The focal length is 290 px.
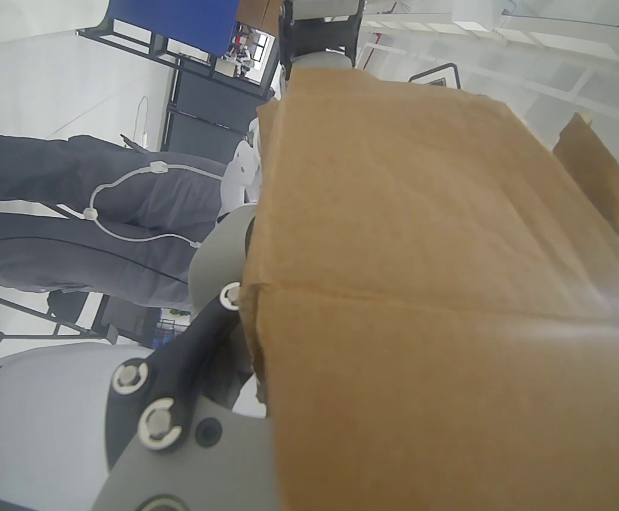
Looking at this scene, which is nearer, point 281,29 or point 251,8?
point 281,29

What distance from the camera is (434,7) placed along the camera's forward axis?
5.136 metres

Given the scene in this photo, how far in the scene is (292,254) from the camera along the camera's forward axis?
71 millimetres

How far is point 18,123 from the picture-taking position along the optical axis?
105.8 cm

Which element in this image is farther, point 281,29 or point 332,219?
point 281,29

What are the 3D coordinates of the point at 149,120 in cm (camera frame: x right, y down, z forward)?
(-199.7, -169.7, 324.7)

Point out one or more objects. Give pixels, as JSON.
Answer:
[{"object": "carton", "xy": [441, 278]}]

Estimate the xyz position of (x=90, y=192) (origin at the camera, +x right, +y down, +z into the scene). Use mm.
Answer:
(-558, -158, 651)

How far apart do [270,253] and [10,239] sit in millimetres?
844

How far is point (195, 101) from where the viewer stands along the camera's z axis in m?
3.663

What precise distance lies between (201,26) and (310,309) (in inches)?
26.77

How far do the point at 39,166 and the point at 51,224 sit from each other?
0.161 m

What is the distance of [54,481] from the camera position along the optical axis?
9.11 inches

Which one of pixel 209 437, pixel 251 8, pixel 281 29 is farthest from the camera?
pixel 251 8

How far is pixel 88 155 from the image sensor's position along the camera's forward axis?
640mm

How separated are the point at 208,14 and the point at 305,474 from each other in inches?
27.87

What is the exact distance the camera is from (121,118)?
230.7 centimetres

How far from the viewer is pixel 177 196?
2.264 feet
